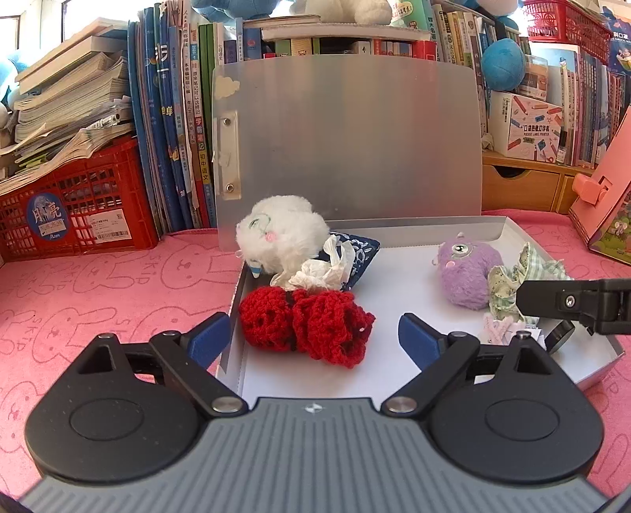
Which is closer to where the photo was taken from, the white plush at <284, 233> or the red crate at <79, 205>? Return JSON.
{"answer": "white plush"}
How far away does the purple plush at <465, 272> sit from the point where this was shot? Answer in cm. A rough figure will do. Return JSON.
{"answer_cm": 22}
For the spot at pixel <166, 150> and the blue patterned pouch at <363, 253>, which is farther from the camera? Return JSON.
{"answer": "spot at pixel <166, 150>"}
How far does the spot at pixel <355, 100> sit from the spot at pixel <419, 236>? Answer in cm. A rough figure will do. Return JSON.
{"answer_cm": 17}
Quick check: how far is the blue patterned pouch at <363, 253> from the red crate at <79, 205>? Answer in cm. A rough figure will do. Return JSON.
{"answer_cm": 36}
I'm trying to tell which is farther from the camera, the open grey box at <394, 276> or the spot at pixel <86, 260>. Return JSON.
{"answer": "spot at pixel <86, 260>"}
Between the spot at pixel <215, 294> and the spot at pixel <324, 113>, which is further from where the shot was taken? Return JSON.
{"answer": "spot at pixel <324, 113>"}
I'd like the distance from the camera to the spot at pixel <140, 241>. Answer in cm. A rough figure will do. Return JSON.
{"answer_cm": 32}
